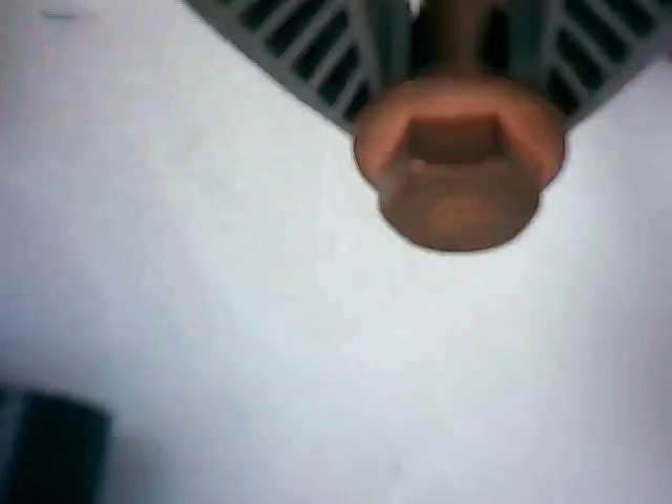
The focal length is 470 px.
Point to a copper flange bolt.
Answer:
[460,167]

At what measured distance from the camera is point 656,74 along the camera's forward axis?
0.157m

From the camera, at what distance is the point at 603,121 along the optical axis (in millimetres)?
164

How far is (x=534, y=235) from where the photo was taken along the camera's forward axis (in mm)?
185

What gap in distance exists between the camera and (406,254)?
19.3 centimetres

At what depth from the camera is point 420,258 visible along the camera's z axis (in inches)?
7.62

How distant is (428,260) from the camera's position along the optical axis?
194 millimetres

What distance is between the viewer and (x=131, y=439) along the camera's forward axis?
25.1cm
